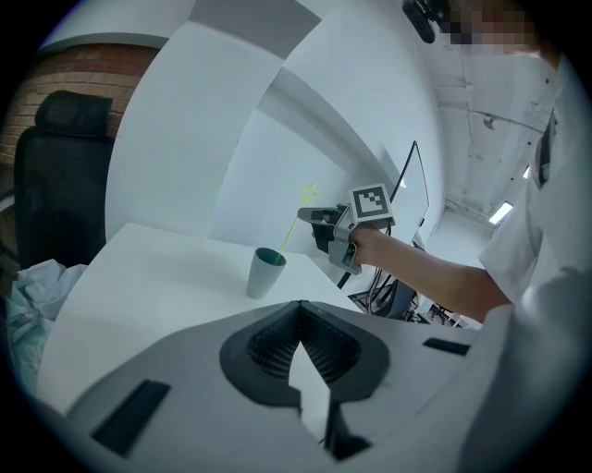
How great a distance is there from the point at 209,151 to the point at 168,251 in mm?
327

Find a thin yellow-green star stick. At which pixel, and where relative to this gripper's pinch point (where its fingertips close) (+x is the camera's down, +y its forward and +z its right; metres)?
(293, 225), offset (-0.106, 0.759, -0.033)

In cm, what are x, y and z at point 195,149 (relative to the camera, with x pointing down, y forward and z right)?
(-26.3, 33.2, -31.4)

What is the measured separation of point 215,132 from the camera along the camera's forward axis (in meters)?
0.339

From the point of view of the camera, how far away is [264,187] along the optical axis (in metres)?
0.672

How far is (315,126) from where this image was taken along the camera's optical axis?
0.641m

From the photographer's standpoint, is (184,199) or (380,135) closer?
(184,199)

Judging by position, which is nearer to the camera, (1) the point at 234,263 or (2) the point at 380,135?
(1) the point at 234,263

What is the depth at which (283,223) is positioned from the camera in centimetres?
82.2

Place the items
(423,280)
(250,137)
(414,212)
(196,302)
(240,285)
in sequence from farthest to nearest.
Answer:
(414,212), (250,137), (240,285), (196,302), (423,280)

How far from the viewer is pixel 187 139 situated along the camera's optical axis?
0.307m

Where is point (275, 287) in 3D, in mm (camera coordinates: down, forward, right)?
(165, 409, -69)

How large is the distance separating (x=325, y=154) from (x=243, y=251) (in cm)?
69.1

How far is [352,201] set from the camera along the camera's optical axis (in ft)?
0.731

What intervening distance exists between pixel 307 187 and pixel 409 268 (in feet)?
2.314

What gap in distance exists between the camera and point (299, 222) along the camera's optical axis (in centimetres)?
87.8

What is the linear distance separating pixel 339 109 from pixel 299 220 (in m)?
0.641

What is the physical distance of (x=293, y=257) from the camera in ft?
2.223
